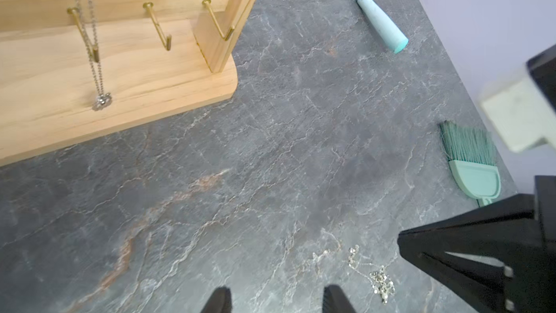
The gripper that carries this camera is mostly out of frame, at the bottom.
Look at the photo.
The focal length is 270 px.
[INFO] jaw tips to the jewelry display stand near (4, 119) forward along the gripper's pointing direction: 0.102 m
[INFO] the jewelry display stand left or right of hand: left
